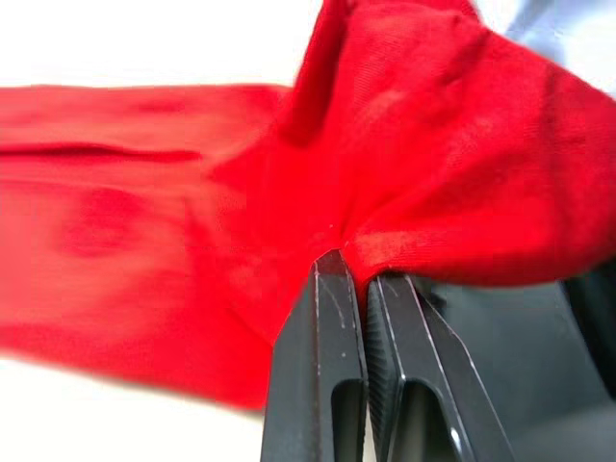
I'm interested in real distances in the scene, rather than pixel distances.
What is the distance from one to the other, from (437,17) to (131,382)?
0.151 metres

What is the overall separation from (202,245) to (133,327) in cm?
4.3

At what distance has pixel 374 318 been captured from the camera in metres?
0.070

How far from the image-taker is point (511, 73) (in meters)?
0.089

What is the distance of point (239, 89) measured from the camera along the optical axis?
238 mm

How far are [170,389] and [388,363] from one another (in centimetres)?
9.6

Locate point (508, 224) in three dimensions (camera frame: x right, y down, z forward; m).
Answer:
(0.041, -0.001, 0.077)

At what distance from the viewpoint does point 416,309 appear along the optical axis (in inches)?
2.67

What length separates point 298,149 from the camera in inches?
5.29

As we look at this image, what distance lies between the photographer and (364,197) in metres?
0.093

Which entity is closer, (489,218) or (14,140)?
(489,218)

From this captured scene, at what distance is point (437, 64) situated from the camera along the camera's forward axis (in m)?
0.092

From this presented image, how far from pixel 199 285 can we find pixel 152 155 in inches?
3.81

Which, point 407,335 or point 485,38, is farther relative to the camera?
point 485,38

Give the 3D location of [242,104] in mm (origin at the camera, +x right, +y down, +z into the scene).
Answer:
(-40, -77, 231)

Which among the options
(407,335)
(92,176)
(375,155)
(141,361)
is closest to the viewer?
(407,335)

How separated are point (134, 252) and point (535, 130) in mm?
158

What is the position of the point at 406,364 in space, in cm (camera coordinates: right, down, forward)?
(1.6, 2.2, 6.1)

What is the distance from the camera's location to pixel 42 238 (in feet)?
0.582

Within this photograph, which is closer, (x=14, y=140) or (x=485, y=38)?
(x=485, y=38)

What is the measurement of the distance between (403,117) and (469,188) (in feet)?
0.078

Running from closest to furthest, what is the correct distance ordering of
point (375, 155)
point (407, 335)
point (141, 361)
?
point (407, 335) < point (375, 155) < point (141, 361)

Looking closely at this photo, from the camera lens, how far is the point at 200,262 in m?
0.162
